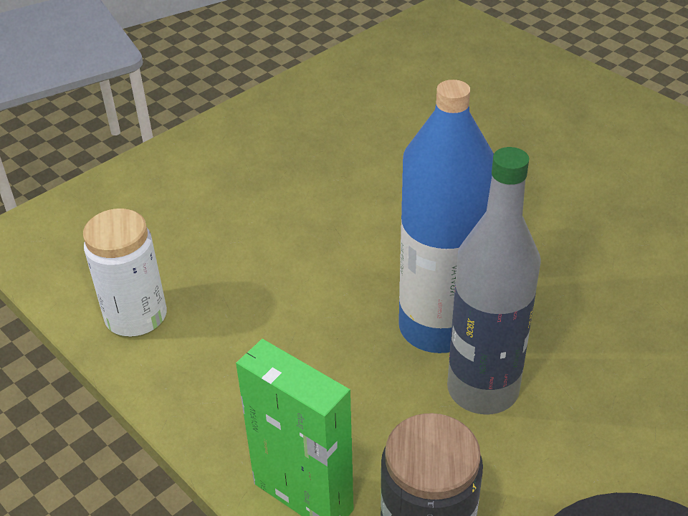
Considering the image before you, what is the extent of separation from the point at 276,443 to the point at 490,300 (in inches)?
9.08

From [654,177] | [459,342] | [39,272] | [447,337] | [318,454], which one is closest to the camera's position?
[318,454]

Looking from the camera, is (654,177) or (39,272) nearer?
(39,272)

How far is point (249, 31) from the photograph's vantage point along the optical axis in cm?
333.2

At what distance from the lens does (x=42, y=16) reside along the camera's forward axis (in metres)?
2.52

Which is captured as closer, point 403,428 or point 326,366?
point 403,428

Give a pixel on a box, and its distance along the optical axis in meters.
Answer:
(297, 431), 0.810 meters

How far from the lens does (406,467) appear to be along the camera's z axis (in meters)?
0.81

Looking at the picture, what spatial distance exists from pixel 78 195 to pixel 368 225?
1.262ft

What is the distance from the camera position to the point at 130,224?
3.307 feet

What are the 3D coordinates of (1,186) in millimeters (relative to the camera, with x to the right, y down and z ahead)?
(-847, -176, 2378)

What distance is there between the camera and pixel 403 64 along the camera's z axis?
147.4 centimetres

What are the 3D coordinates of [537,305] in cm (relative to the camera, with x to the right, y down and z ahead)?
(22.1, 5.4, 109.7)

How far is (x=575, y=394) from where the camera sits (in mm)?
1003

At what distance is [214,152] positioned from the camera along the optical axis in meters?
1.32

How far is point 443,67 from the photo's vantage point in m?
1.47

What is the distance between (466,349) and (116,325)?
391 millimetres

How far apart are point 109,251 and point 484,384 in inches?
15.86
